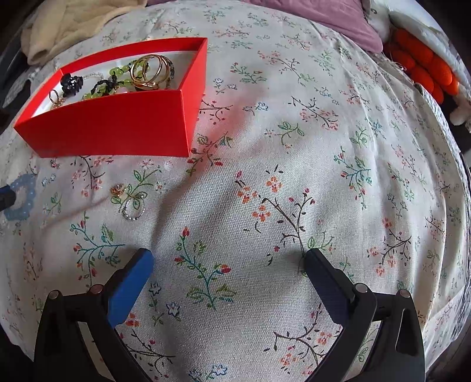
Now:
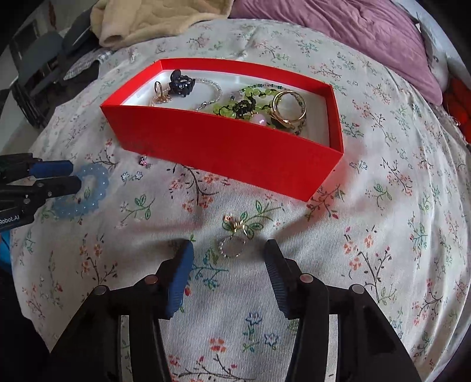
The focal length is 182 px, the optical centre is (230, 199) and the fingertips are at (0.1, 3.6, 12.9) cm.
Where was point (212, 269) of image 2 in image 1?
[110, 245]
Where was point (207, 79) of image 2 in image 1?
[95, 72]
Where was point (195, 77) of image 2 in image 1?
[86, 74]
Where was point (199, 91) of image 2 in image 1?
[87, 86]
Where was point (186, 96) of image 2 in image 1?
[76, 94]
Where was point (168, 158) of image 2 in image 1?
[71, 154]
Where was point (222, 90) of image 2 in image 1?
[104, 77]
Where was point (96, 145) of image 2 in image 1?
[24, 162]
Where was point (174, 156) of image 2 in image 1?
[74, 150]
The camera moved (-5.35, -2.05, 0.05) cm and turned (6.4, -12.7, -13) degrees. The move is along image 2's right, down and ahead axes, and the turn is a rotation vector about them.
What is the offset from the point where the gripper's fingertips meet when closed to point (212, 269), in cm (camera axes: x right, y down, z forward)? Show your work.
Same point in image 1: (110, 245)
Lens distortion: too large to triangulate
Depth by eye: about 11.1 cm
Right of the camera: about -1.2 cm
Down from the camera: about 4.5 cm
From the fingertips = (right, down, depth) - fingertips = (-1.2, 4.5, 11.1) - (0.1, 3.6, 12.9) = (-1.3, 0.9, -1.8) cm
Would the fingertips close on that exact spot? yes
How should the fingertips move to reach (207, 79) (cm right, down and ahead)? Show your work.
Same point in image 1: (95, 72)
Lens distortion: too large to triangulate
Depth by eye: about 14.7 cm
Right of the camera: about -2.2 cm
Down from the camera: about -11.6 cm
From the fingertips = (right, down, depth) - fingertips = (-2.2, -11.6, 14.7) - (0.1, 3.6, 12.9) = (-2.3, -15.2, 1.8) cm
Would the fingertips close on that exact spot? no
